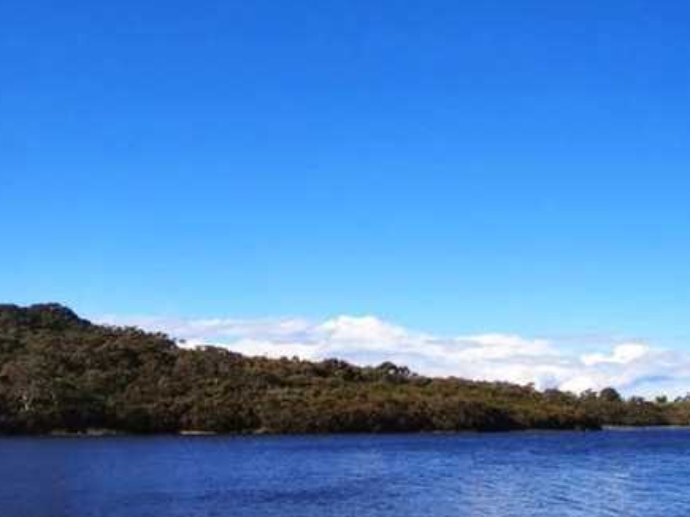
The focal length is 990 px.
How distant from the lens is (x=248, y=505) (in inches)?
1734

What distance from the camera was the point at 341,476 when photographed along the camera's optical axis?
6315cm

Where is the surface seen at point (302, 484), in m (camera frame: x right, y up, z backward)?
(-2.48, -13.20, -56.91)

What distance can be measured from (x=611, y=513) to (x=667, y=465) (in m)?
37.1

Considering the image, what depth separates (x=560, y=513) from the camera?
41.7 metres

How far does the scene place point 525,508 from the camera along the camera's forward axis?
43.4m

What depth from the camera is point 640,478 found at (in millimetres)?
63481

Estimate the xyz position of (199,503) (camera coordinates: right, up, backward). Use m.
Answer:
(-6.67, -11.26, -44.37)

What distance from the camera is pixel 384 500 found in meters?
47.1

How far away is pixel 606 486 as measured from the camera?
2229 inches

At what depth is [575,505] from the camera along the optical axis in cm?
4529

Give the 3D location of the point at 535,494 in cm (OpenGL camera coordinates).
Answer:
(968, -1208, -5082)

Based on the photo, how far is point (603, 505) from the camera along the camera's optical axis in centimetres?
4566
